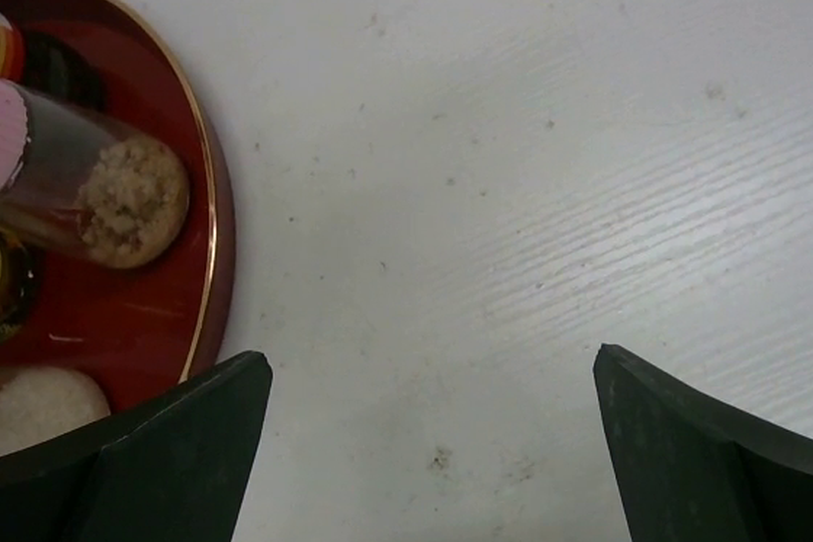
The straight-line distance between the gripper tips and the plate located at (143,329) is 7 inches.
